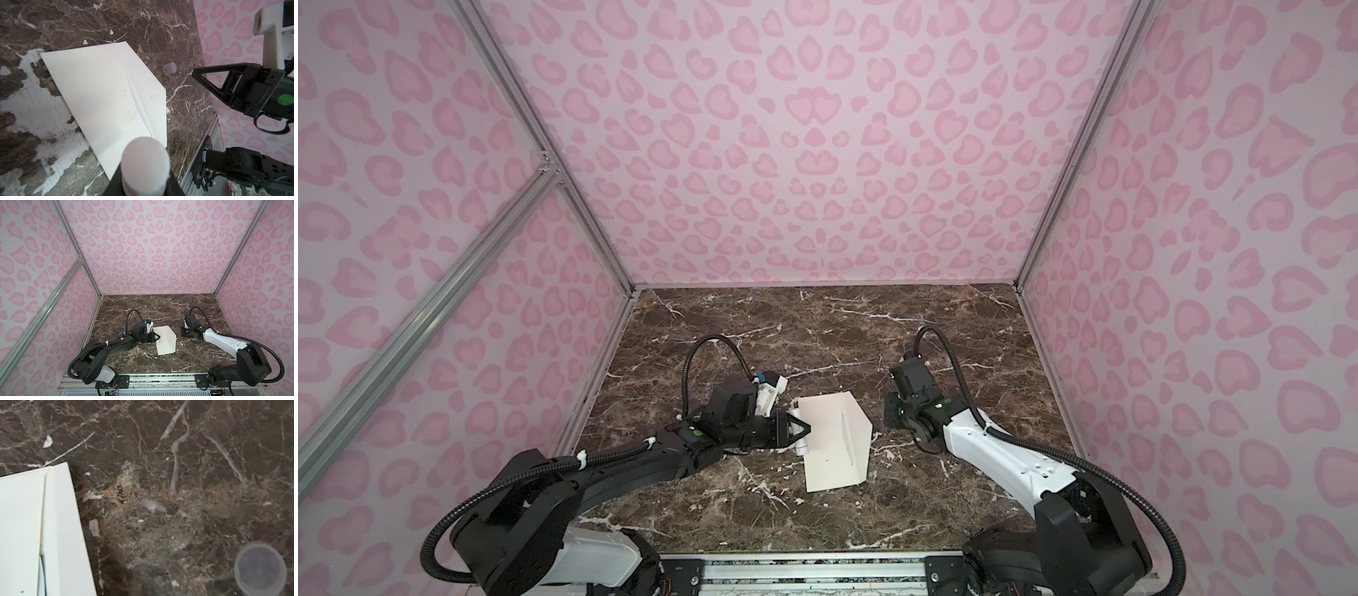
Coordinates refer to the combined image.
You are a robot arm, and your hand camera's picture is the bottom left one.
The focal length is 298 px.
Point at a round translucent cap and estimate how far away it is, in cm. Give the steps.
Location: (261, 570)
Opposite edges: (234, 571), (287, 571)
Size in pixels = 287 - 234 = 53 px
Physical size ≈ 2.9 cm
Depth = focal length · physical size / size in pixels = 298 · 2.9 / 53 = 16.3 cm
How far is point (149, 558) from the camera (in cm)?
18.2
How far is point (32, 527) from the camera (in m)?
0.20
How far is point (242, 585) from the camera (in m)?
0.17
